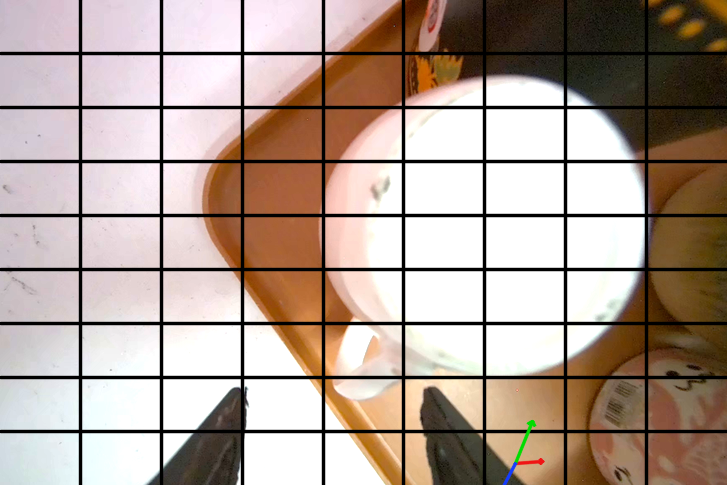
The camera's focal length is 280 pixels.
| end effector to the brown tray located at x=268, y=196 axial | 9 centimetres |
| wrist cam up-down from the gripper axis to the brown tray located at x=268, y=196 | 4 centimetres up |
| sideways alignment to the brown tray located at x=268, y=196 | 3 centimetres to the left |
